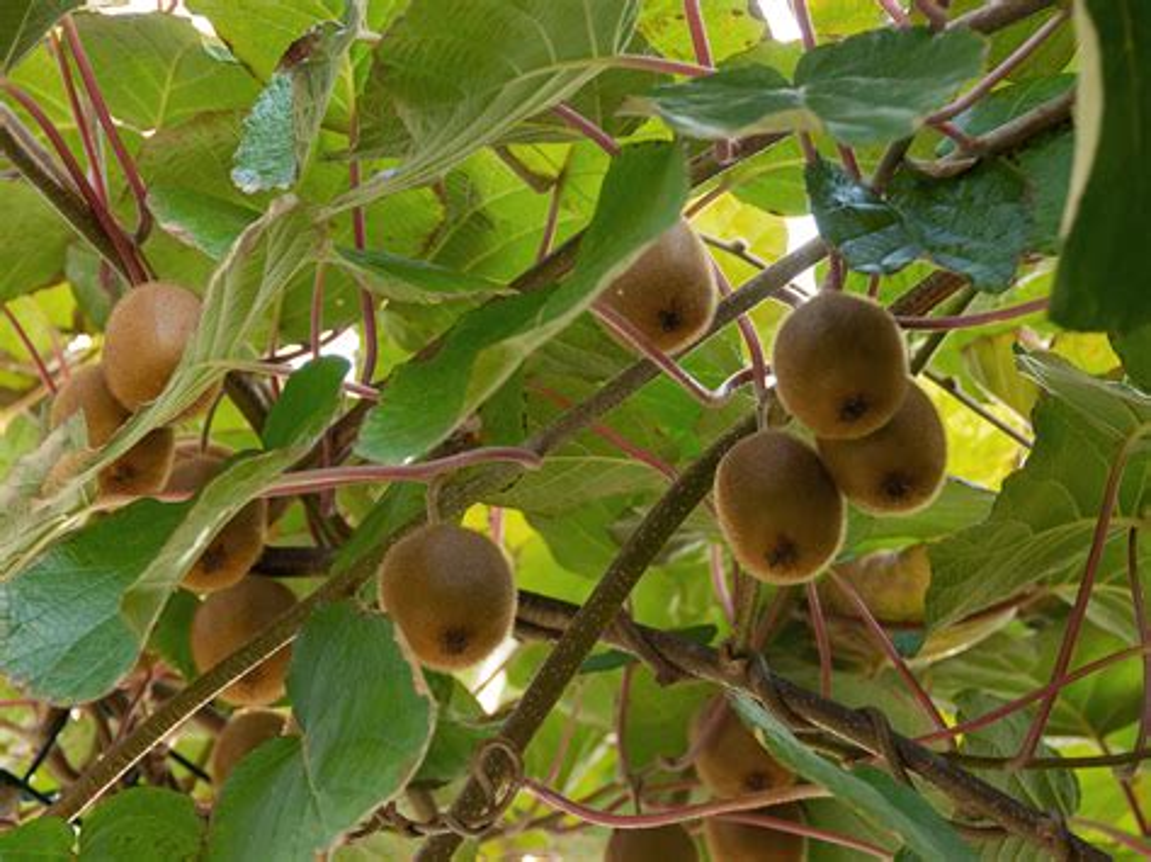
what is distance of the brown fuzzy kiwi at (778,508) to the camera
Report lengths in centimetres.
99.2 cm.
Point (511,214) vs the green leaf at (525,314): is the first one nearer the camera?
No.
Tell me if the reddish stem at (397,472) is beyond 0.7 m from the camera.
Yes.
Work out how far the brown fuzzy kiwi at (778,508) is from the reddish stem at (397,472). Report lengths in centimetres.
14.8 cm.
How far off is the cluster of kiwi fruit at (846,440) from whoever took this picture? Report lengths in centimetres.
99.7 cm.
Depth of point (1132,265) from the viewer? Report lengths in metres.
0.783 m.
